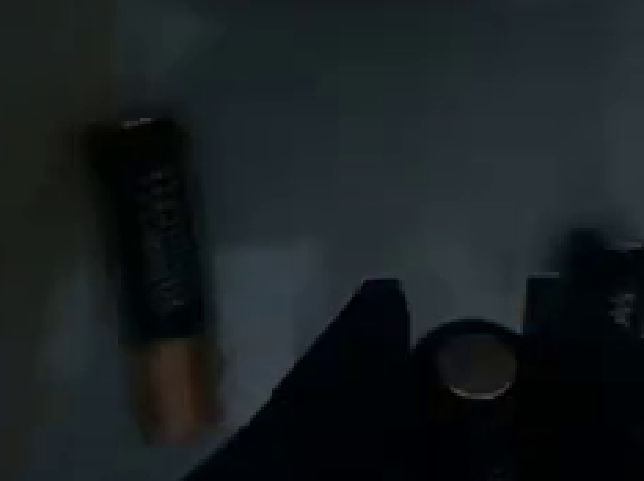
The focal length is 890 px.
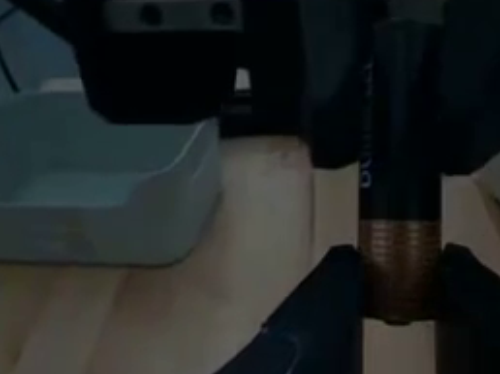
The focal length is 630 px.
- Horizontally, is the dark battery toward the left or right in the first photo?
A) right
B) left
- B
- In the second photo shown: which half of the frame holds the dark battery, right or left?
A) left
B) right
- B
